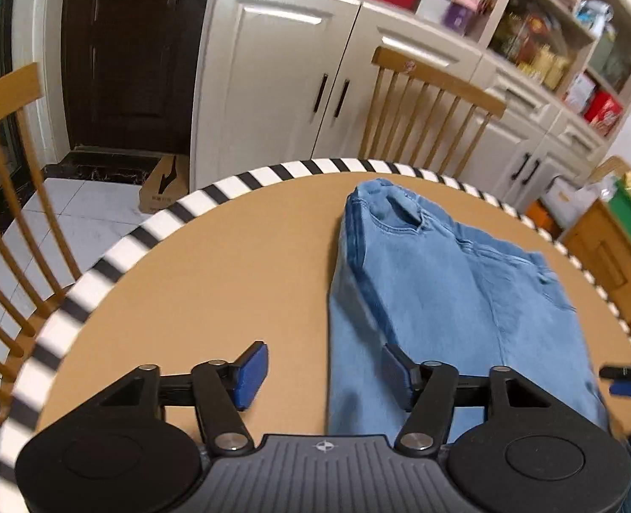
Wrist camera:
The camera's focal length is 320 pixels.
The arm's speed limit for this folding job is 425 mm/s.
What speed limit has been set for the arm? 425 mm/s
Identify whichever of the spot at pixel (293, 197) and the wooden chair at (424, 104) lies farther from the camera. the wooden chair at (424, 104)
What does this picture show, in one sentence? A black gripper with blue fingertips is above a round brown table with a black-and-white edge, where a piece of blue denim clothing lies, with wooden chairs and white cabinets behind.
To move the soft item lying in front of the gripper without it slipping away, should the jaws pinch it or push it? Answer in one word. Pinch
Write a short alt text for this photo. Blue denim clothing on a round table, seen from a gripper's camera.
What's the distance from my viewpoint to the round table at (236, 283) (mm)? 264 mm
Please report the distance between the lens and the jeans at (449, 299). (in mm) 262 mm
